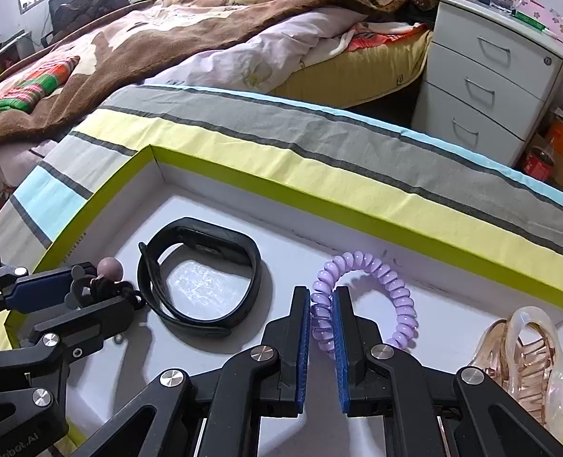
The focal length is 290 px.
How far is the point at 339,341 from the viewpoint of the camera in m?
0.087

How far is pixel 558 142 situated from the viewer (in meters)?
0.562

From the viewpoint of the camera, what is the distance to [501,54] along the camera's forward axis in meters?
0.490

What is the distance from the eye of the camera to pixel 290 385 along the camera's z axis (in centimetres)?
7.0

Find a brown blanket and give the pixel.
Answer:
(155, 28)

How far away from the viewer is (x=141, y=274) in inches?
5.21

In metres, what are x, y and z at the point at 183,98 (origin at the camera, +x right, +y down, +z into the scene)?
(-0.105, -0.133, 0.269)

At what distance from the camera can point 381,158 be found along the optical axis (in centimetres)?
19.6

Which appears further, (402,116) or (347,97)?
(402,116)

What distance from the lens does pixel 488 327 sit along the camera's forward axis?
0.117m

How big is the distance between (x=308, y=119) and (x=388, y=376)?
0.670 ft

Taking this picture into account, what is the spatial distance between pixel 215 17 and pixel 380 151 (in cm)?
83.3

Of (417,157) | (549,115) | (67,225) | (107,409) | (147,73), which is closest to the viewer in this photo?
(107,409)

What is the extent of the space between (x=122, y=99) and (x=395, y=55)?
2.358 ft

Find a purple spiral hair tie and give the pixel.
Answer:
(387, 279)

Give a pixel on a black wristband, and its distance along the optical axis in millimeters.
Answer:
(202, 274), 148 millimeters

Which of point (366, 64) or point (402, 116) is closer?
point (366, 64)

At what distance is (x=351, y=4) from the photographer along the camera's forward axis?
1.985 ft

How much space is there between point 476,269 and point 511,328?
34 mm

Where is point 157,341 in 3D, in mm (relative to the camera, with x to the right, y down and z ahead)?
(-62, 55, 127)
